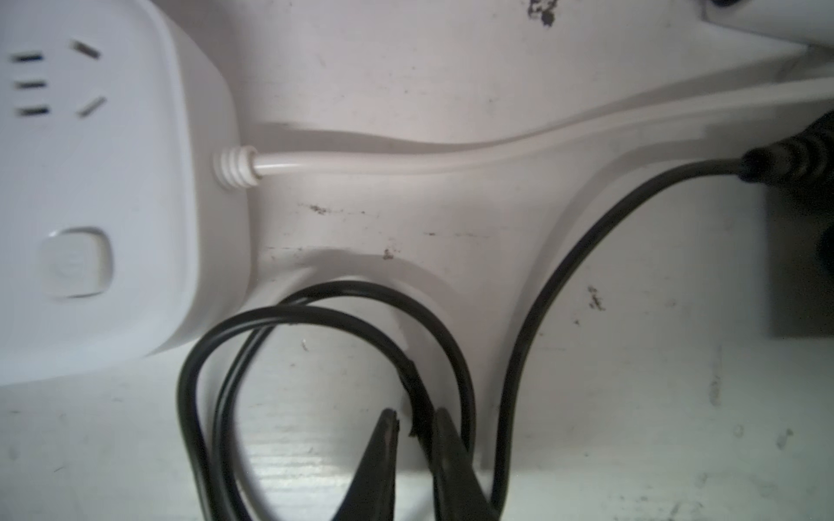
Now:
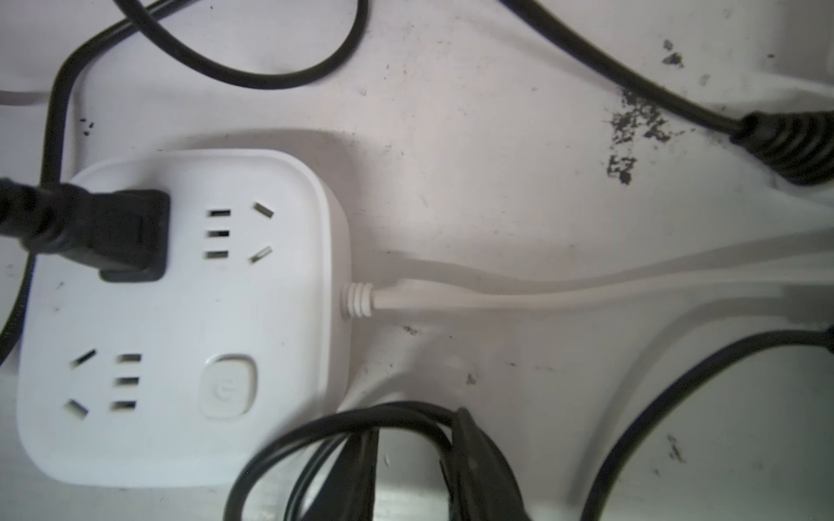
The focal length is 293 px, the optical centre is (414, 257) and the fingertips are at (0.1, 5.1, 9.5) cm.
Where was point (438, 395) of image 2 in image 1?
[353, 274]
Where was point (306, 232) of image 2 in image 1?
[147, 75]
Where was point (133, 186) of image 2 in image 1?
out of view
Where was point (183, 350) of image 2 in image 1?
[11, 228]
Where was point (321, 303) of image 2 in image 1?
[179, 164]
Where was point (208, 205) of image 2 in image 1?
[12, 48]
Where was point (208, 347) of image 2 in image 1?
[42, 220]
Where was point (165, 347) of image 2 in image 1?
out of view
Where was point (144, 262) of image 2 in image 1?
out of view
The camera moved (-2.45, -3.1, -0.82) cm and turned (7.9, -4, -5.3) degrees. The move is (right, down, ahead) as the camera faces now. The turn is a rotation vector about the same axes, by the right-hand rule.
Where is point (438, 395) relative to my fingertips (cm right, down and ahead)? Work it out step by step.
Match in image 1: (353, 274)
Lens distortion: small, but non-square pixels can throw off triangulation
Depth by eye ≈ 11.3 cm
Right of the camera ≈ 0.9 cm
Down from the camera ≈ 5.0 cm
From the fingertips = (right, down, depth) − fingertips = (0.9, 5.0, 11.3) − (0.1, 5.1, 9.5) = (0.8, -0.1, 1.8) cm
Between the fingers? no
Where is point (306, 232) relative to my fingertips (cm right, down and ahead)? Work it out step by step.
Match in image 1: (147, 75)
Lens distortion: small
With the camera's turn undone = (147, 75) rotated by (-7.9, 4, 5.3) degrees = (213, 115)
Disparity in y = 115 − 232 = -117 px
Pixels from centre = 115 − 257 = -142 px
Depth = (focal length × move down − pixels from centre × move ahead) / disparity = (293 × (-3.1) − (-142) × (-0.82)) / (-117) = (-908.3 − 116.44) / (-117) = -1024.74 / (-117) = 8.8 cm
Right of the camera = (x − centre x) × depth / focal length = (306 − 414) × 8.8 / 293 = -3.2 cm
Down from the camera = (y − centre y) × depth / focal length = (232 − 257) × 8.8 / 293 = -0.8 cm
From the fingertips = (right, down, depth) − fingertips = (-3.2, -0.8, 8.8) − (0.1, 5.1, 9.5) = (-3.3, -5.9, -0.7) cm
Between the fingers? no
